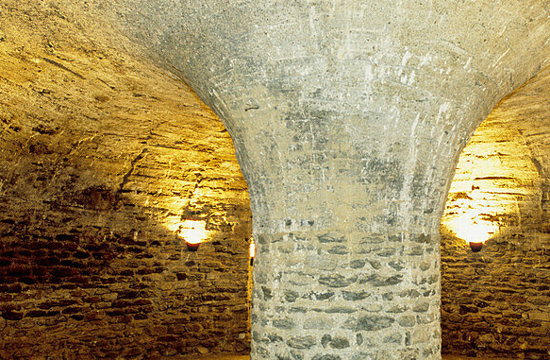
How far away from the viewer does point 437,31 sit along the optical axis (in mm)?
3187

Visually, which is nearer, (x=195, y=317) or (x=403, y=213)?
(x=403, y=213)

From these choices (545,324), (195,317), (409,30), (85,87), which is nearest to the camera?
(409,30)

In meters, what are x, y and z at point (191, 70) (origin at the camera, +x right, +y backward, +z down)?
(-0.56, -3.83, -0.75)

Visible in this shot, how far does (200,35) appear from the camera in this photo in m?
3.53

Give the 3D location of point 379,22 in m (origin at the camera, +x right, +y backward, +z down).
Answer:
(0.63, -3.15, -0.93)

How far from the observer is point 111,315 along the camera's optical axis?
23.3 ft

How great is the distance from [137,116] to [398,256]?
3.30 metres

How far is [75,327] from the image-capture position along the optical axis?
22.4ft

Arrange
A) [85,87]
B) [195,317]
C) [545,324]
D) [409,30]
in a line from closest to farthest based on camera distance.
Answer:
[409,30]
[85,87]
[545,324]
[195,317]

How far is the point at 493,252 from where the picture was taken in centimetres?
684

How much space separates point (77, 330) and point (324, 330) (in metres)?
4.55

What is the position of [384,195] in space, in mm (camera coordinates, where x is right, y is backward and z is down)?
(734, -3443, 103)

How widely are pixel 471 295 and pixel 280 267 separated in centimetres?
447

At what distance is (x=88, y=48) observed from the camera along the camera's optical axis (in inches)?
163

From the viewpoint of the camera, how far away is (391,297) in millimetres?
3384

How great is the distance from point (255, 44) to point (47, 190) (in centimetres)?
401

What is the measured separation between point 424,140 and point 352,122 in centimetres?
53

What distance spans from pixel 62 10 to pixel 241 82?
47.6 inches

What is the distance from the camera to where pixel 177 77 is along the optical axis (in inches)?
166

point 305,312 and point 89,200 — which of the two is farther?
point 89,200

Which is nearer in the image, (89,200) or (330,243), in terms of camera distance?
(330,243)

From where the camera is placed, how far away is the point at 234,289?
7.86 meters
